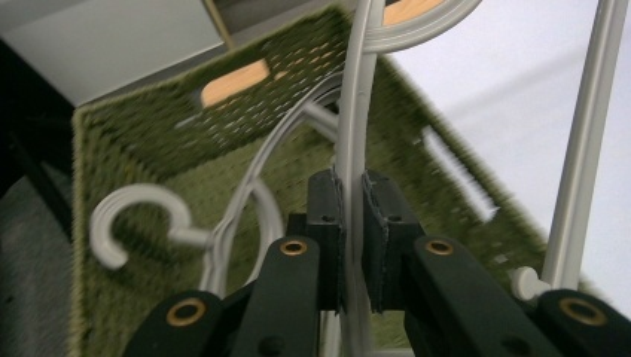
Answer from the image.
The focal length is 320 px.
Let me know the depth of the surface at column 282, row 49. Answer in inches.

12.1 inches.

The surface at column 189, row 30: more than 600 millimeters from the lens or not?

Yes.

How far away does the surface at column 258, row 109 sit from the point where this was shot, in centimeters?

34.9 centimeters.

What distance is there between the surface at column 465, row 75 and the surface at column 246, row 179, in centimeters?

28.3 centimeters.

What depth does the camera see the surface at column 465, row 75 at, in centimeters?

37.8 centimeters.

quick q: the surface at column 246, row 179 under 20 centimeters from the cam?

No.

